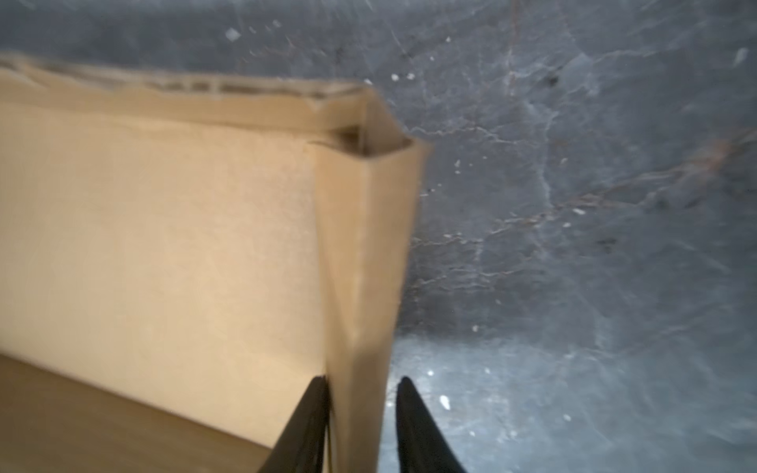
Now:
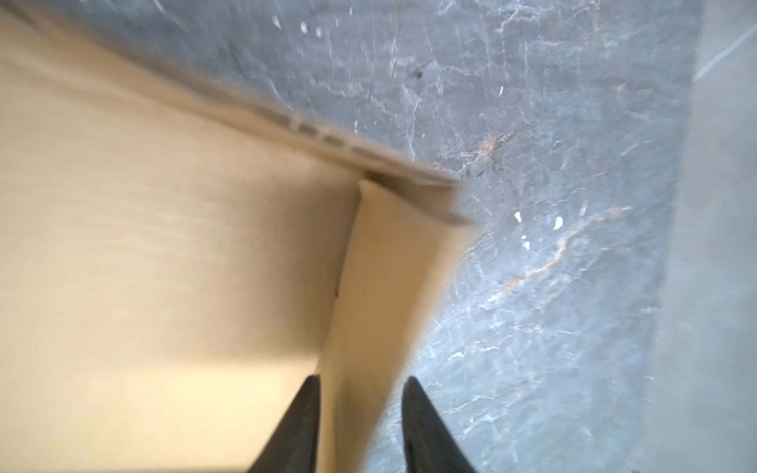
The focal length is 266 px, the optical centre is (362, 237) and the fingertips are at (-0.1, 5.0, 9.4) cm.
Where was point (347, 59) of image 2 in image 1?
[445, 93]
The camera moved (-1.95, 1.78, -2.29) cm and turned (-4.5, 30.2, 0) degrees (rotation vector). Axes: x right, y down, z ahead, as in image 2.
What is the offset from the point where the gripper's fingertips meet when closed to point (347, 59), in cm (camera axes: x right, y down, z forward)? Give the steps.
In image 1: (445, 93)
Lens distortion: small
With the camera's turn undone = (445, 93) rotated by (4.5, -30.2, 0) degrees = (302, 68)
Parallax in x = 302 - 347 = -45 px
Pixels from centre = 302 - 362 = -60 px
Depth = (focal length * move right - pixels from centre * move ahead) / parallax = (266 * (-1.95) - (-60) * (-2.29)) / (-45) = (-518.7 - 137.4) / (-45) = -656.1 / (-45) = 14.6 cm
Right of the camera ~ -0.8 cm
Down from the camera ~ -9.2 cm
From the fingertips = (right, down, depth) - fingertips = (-0.8, -9.2, 14.6) - (-0.1, 5.0, 9.4) = (-0.7, -14.2, 5.2) cm
Between the fingers? no
